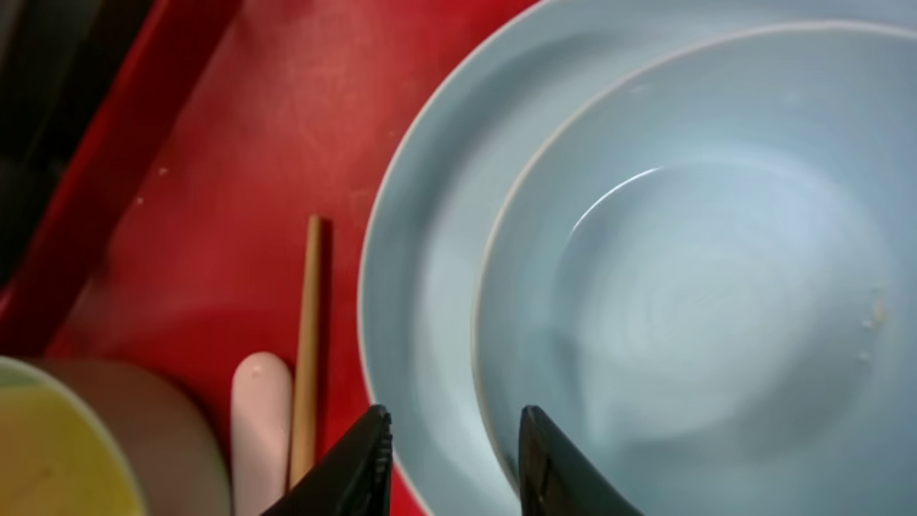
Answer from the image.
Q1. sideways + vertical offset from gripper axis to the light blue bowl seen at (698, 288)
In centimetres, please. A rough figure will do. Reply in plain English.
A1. Go 7 cm to the right and 1 cm up.

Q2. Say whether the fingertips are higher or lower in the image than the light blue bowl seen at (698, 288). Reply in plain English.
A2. The fingertips are lower in the image.

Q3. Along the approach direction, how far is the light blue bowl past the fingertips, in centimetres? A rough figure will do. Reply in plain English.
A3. 5 cm more.

